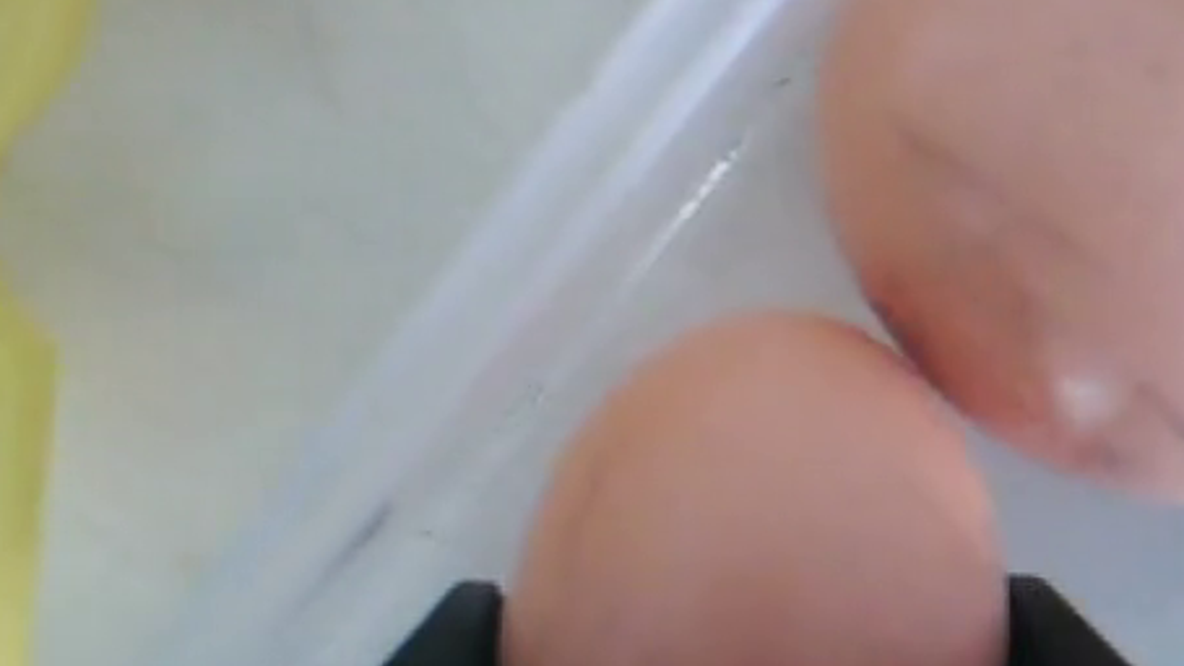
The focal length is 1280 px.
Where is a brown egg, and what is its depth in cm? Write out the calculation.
Position in the image: (753, 625)
Endpoints: (503, 659), (1003, 659)
Size in the image = 1003 − 503 = 500 px
Real size ≈ 4.0 cm
Distance from the camera = focal length × real size ÷ size in the image = 1280 × 4.0 ÷ 500 = 10.2 cm
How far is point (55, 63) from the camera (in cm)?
13.7
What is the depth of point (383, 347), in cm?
14.4
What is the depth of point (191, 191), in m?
0.14
